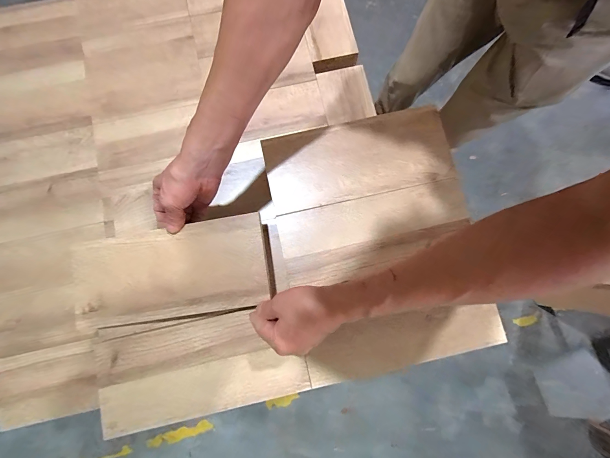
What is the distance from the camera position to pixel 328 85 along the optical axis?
0.745 metres

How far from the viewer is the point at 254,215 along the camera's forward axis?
39.4 cm

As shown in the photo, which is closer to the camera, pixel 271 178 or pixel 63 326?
pixel 271 178

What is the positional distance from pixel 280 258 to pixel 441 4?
0.584 m

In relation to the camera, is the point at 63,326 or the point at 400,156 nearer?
the point at 400,156

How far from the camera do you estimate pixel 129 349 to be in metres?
0.404

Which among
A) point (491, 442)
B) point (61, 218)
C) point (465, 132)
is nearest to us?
point (465, 132)

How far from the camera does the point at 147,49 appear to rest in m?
0.760

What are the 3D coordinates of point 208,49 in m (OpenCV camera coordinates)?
(-0.272, -0.504, 0.760)

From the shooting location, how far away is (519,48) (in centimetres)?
44.6

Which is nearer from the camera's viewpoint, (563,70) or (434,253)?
(434,253)

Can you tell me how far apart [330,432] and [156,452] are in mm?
656

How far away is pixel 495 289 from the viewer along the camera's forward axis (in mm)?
237

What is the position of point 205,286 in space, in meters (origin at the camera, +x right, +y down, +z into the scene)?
(-0.144, 0.084, 0.393)

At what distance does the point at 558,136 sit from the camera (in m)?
1.273

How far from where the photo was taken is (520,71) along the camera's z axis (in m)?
0.464

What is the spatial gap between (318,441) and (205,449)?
16.66 inches

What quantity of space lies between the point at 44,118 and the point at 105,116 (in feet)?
0.566

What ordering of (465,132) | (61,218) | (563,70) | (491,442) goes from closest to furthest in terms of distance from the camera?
1. (563,70)
2. (465,132)
3. (61,218)
4. (491,442)

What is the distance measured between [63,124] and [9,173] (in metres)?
0.184

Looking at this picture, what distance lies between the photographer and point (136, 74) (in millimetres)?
752

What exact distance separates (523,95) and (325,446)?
122.1 centimetres

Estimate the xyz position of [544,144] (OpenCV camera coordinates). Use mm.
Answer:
(1119, -393, 1262)
